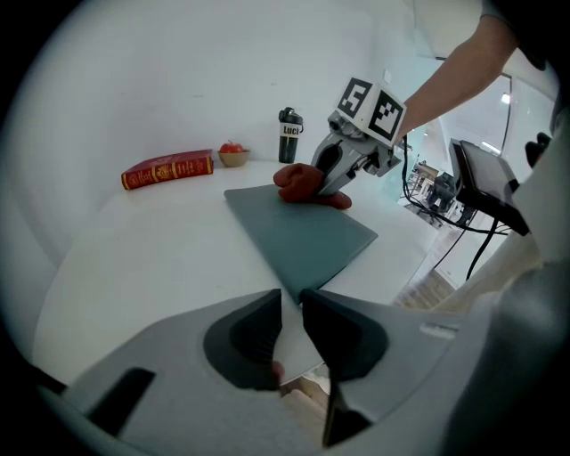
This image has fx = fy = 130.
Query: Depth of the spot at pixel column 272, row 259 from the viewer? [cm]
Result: roughly 14.4 centimeters
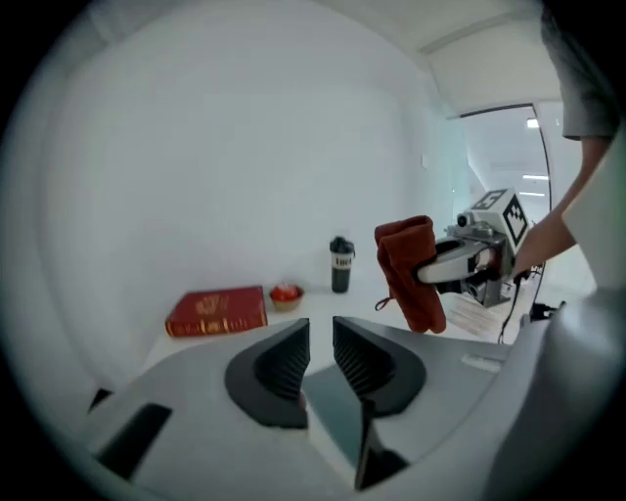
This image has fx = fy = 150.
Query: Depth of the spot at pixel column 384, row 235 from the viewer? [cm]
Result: roughly 16.8 centimeters
